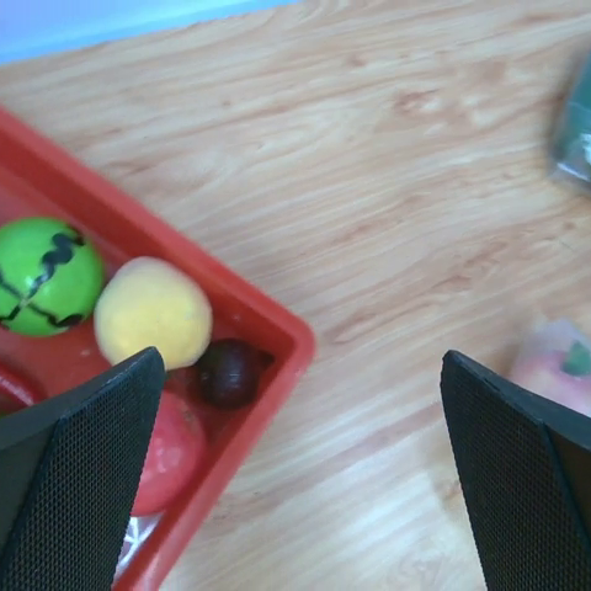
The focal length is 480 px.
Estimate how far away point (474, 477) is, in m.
0.120
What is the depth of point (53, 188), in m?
0.365
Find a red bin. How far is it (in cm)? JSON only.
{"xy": [273, 309], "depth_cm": 33.0}
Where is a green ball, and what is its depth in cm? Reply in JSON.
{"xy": [36, 275], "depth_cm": 29.7}
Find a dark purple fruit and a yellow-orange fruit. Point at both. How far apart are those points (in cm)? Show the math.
Dark purple fruit: at (225, 373), depth ≈ 33.7 cm
Yellow-orange fruit: at (152, 312), depth ≈ 31.2 cm
Offset in the image plane ≈ 6.2 cm
Depth offset = 33.7 - 31.2 = 2.5 cm
Straight-line distance = √(offset in the image plane² + depth offset²) = √(6.2² + 2.5²) = 6.7 cm
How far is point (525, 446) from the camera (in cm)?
9.3
